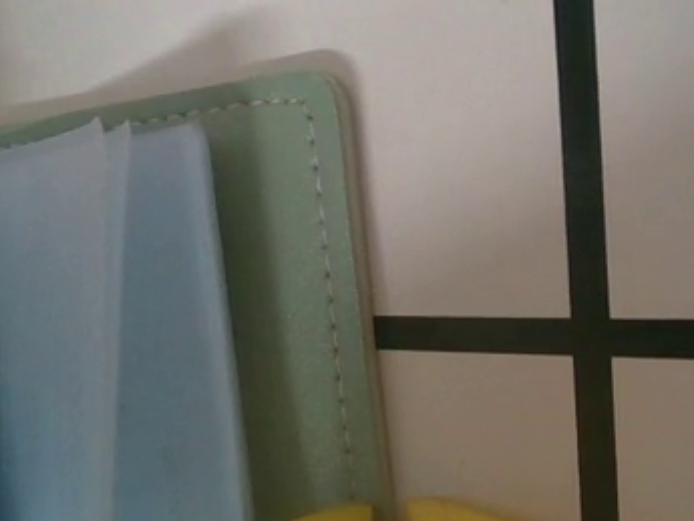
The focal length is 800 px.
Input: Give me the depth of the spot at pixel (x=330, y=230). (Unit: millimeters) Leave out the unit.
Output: 91
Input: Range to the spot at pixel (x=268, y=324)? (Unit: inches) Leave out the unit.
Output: 3.8
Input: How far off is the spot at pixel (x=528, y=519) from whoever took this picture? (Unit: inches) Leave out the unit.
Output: 3.4
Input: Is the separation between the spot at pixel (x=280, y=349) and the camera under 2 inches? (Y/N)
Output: N
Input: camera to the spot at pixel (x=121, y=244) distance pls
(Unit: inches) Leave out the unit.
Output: 3.9
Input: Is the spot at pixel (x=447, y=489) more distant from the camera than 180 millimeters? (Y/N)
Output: N
